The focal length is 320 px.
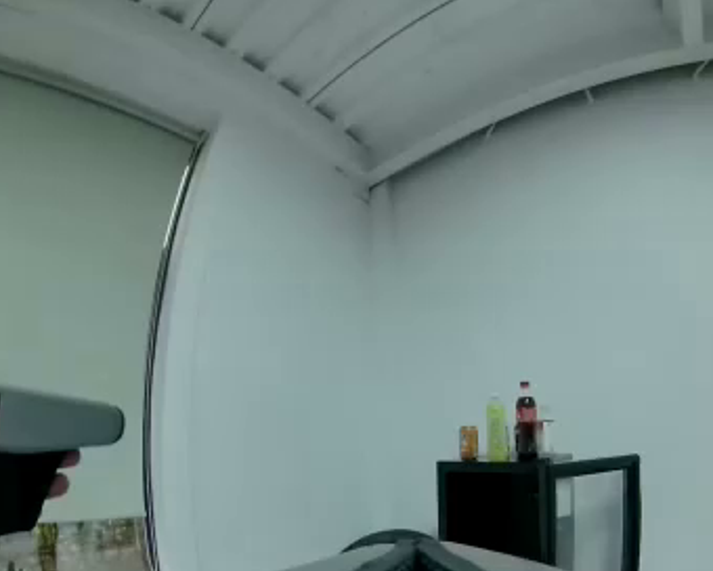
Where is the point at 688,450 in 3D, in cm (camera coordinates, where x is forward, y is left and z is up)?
(60.7, -111.1, -47.0)

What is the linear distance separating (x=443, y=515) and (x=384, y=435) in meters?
0.753

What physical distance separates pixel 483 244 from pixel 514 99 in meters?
0.805

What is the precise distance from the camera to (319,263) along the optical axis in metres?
1.695

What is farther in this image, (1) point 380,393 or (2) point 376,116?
(2) point 376,116

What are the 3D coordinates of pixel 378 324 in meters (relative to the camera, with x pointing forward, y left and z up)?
(1.809, -0.123, -0.216)

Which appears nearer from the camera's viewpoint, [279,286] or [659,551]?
[659,551]

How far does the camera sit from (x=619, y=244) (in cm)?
107.3

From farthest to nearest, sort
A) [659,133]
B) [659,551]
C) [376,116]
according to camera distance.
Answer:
[376,116], [659,133], [659,551]

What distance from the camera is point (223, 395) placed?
1.121 m

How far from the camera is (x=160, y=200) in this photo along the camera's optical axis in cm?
144.3

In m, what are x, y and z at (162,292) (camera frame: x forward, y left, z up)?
(1.262, 0.792, 0.005)

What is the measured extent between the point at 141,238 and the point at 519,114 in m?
2.012

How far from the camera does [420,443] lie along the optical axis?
136.3cm

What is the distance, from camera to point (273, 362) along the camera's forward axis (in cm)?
131.7

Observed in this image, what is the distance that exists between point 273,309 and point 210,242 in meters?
0.380

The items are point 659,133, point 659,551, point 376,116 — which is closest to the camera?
point 659,551

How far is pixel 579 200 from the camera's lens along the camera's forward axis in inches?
49.94

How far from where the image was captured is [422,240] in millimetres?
1835

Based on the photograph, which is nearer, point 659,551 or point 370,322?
point 659,551

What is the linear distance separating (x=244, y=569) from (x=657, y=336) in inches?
70.73

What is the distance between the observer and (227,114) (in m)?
1.571

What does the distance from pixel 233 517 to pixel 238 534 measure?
6.9 centimetres
